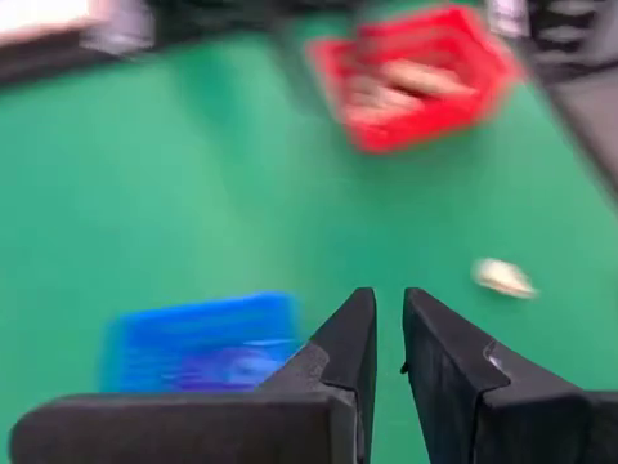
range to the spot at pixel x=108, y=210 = 41.1cm.
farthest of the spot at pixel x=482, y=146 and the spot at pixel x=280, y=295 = The spot at pixel x=482, y=146.
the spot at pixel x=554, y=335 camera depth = 28.2cm.
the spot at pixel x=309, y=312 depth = 32.6cm.
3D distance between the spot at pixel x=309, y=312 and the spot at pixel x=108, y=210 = 22.2cm.
